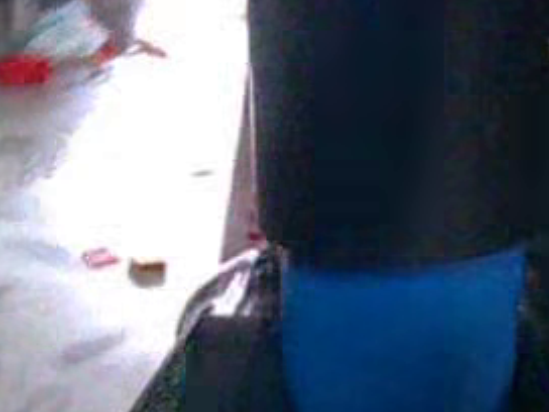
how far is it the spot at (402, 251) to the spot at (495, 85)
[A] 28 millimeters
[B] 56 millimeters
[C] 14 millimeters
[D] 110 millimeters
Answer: C
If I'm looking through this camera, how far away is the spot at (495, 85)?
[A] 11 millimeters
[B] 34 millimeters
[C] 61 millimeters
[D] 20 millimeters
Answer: C
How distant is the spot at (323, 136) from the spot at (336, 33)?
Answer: 8 millimeters
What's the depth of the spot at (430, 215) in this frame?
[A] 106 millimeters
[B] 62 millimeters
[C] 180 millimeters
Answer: B
